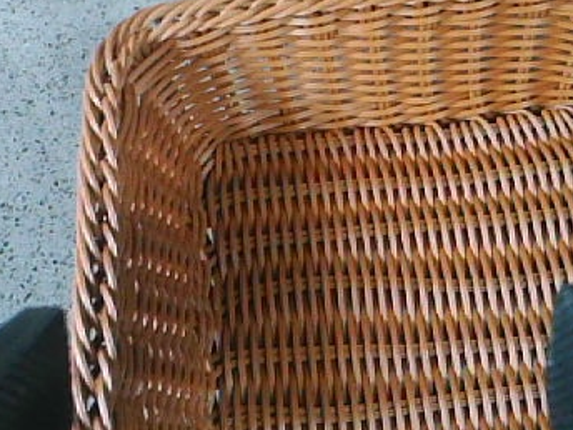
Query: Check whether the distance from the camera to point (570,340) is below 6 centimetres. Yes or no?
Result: no
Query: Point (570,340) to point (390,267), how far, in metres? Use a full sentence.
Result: Measured in 3D, the distance from point (570,340) to point (390,267) is 0.222 metres.
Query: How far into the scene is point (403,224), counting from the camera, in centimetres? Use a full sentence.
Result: From the viewpoint of this photo, point (403,224) is 33.5 centimetres away.
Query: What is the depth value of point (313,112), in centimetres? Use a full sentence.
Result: Along the camera's viewing axis, point (313,112) is 35.4 centimetres out.
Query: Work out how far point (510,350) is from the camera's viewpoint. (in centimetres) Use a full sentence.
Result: From the viewpoint of this photo, point (510,350) is 30.8 centimetres away.
